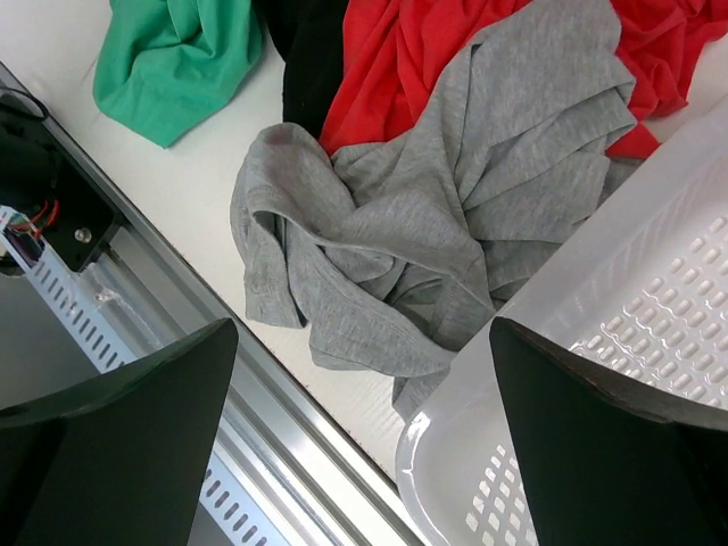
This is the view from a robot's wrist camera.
Would a 110 mm advance of the TCP along its approach vector fall short of the white basket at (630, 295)? Answer yes or no. no
How far away from the fingertips is the grey garment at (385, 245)? Give it in millimetres. No need to be exact. Just the number. 109
Left or right: where is the white basket relative to the jaws? right
